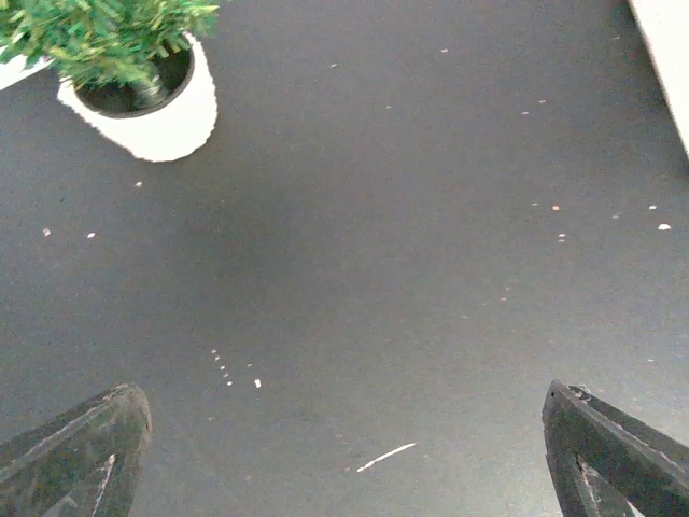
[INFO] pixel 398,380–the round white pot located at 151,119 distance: 26.8 cm.
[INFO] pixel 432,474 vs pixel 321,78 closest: Pixel 432,474.
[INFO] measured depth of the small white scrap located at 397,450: 28.2 cm.
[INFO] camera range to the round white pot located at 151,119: 31.9 cm.
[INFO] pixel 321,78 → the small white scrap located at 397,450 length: 32.8 cm.
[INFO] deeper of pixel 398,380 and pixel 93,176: Pixel 93,176.
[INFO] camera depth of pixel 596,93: 37.5 cm.
